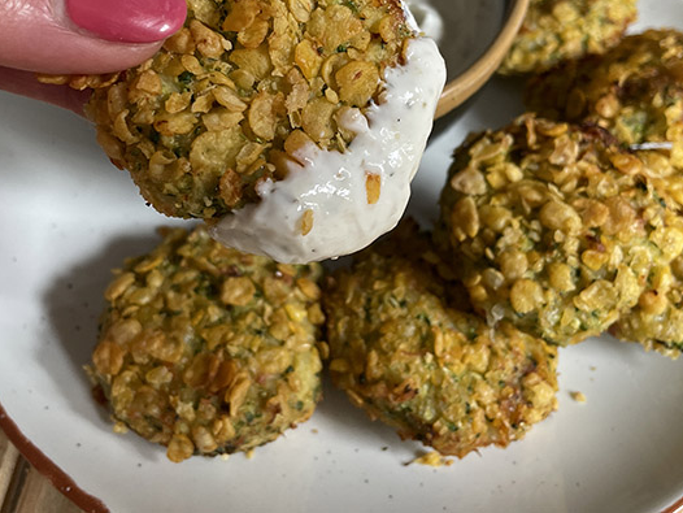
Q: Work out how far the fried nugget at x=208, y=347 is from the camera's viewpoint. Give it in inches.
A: 11 inches
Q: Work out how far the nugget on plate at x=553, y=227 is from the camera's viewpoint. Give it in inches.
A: 11 inches
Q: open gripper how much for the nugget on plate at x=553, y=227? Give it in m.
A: 0.05 metres
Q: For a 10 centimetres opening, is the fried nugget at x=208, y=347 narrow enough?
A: Yes
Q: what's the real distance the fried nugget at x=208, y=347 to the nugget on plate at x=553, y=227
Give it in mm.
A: 85 millimetres
